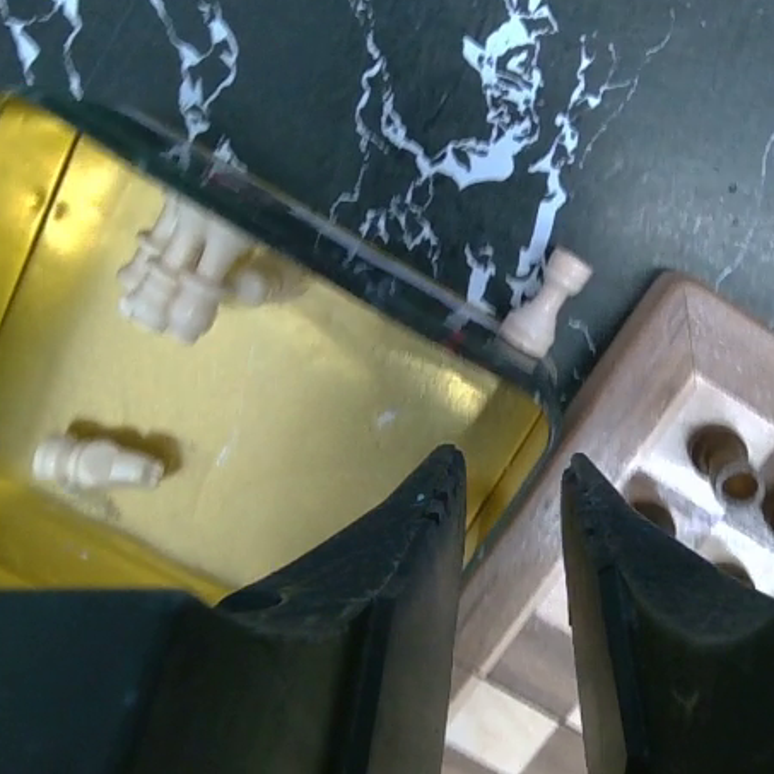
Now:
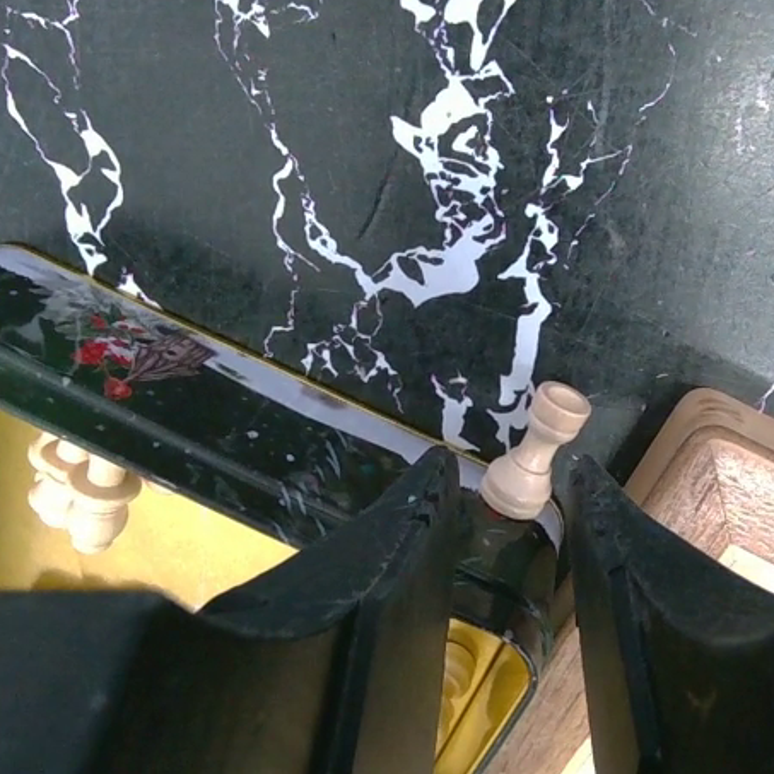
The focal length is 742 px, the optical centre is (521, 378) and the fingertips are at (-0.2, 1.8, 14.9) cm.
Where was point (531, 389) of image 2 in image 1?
[543, 262]
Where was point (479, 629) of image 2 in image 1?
[520, 394]
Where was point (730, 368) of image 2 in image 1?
[695, 256]
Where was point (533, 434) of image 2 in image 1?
[548, 285]
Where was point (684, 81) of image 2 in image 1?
[678, 37]
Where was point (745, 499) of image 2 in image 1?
[707, 335]
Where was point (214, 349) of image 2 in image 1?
[291, 207]
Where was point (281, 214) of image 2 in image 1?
[363, 105]
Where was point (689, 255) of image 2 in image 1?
[671, 166]
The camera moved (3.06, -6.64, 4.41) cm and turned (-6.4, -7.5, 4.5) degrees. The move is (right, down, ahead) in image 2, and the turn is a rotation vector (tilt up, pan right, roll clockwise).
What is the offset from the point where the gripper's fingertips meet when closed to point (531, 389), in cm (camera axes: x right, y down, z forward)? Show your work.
In image 1: (543, 262)
Lens distortion: small
Without the rotation = (543, 262) rotated by (6.4, 7.5, -4.5) degrees = (630, 168)
Disparity in y = 168 - 389 = -221 px
Pixels from centre = 168 - 378 = -210 px
Depth = (focal length * move down - pixels from centre * move ahead) / disparity = (742 * (-6.64) - (-210) * 4.41) / (-221) = (-4926.88 - (-926.1)) / (-221) = -4000.78 / (-221) = 18.1 cm
Right of the camera = (x - centre x) * depth / focal length = (531 - 521) * 18.1 / 742 = 0.2 cm
Down from the camera = (y - centre y) * depth / focal length = (389 - 378) * 18.1 / 742 = 0.3 cm
From the fingertips = (right, down, depth) - fingertips = (0.2, 0.3, 18.1) - (-0.2, 1.8, 14.9) = (0.4, -1.5, 3.2) cm
Between the fingers? no
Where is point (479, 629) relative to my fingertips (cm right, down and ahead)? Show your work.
In image 1: (520, 394)
Lens distortion: small
Without the rotation = (520, 394) rotated by (6.4, 7.5, -4.5) degrees = (616, 307)
Disparity in y = 307 - 629 = -322 px
Pixels from centre = 307 - 378 = -71 px
Depth = (focal length * move down - pixels from centre * move ahead) / disparity = (742 * (-6.64) - (-71) * 4.41) / (-322) = (-4926.88 - (-313.11)) / (-322) = -4613.77 / (-322) = 14.3 cm
Right of the camera = (x - centre x) * depth / focal length = (479 - 521) * 14.3 / 742 = -0.8 cm
Down from the camera = (y - centre y) * depth / focal length = (629 - 378) * 14.3 / 742 = 4.8 cm
From the fingertips = (right, down, depth) - fingertips = (-0.8, 4.8, 14.3) - (-0.2, 1.8, 14.9) = (-0.6, 3.0, -0.6) cm
Between the fingers? maybe
